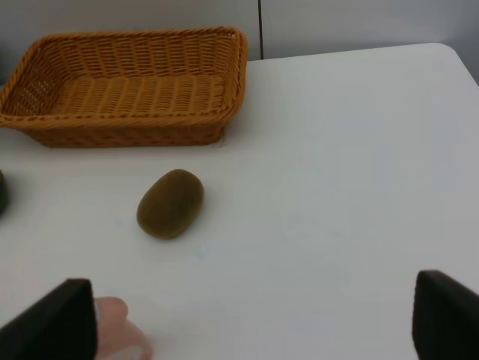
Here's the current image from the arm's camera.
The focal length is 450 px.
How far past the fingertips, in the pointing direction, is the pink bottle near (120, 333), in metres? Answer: 0.179 metres
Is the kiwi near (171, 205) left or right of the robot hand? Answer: left
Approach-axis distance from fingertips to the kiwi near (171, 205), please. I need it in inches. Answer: 12.3 inches
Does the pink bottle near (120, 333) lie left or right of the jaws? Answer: left
